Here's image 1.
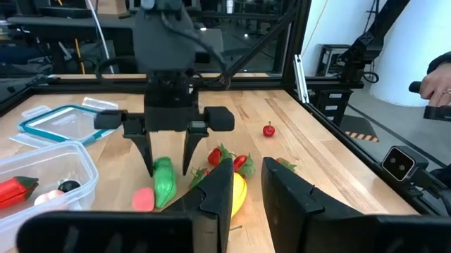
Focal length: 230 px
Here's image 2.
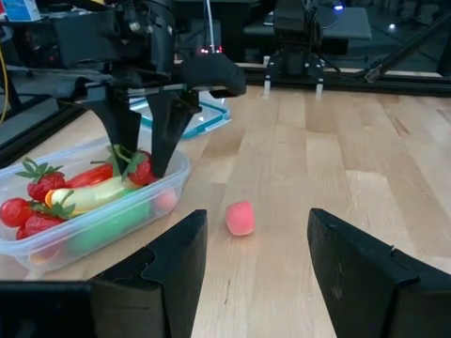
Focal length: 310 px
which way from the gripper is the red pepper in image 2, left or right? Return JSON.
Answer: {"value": "left"}
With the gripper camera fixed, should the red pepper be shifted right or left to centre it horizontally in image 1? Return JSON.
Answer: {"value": "right"}
